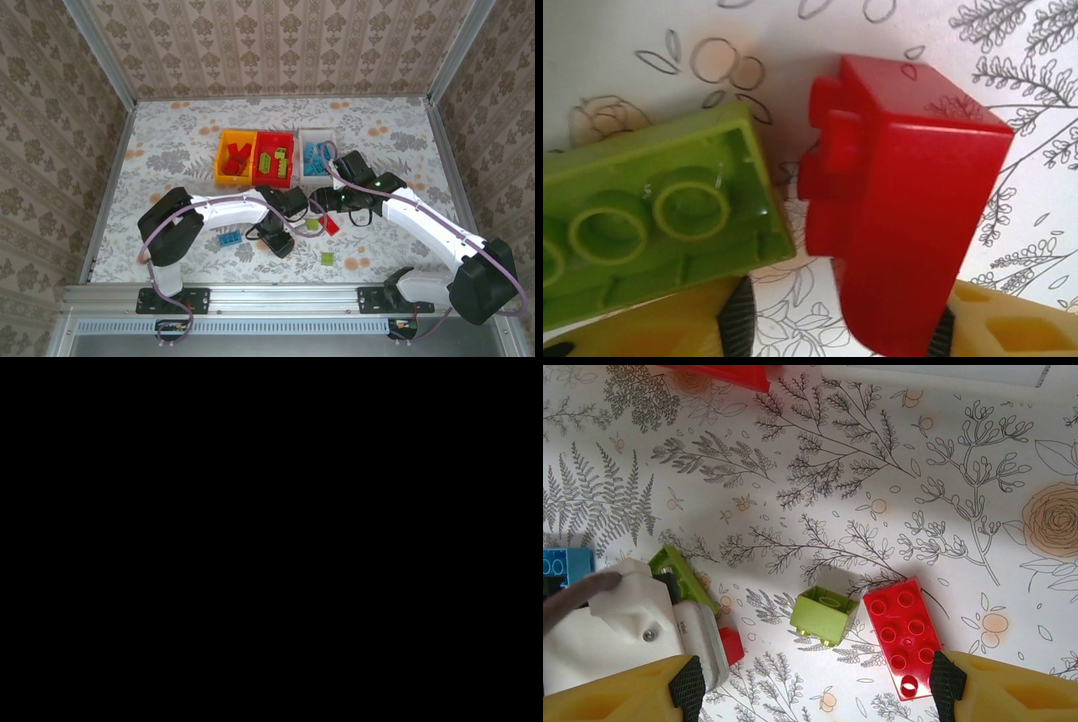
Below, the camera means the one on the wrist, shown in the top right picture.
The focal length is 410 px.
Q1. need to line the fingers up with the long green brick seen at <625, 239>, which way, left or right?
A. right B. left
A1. B

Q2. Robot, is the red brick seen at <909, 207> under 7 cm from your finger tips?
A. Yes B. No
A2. A

